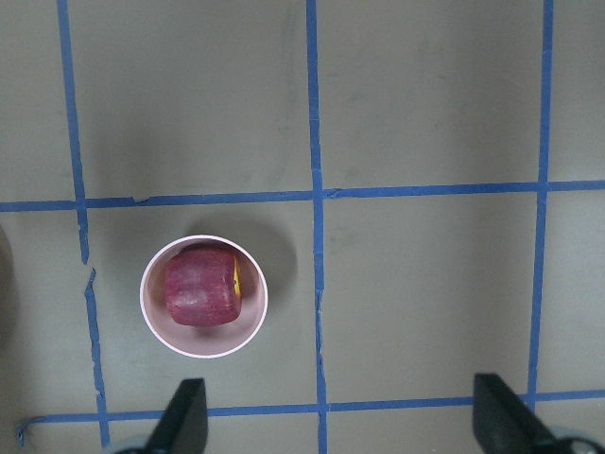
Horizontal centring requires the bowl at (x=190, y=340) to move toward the right.
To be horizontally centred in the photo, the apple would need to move right.
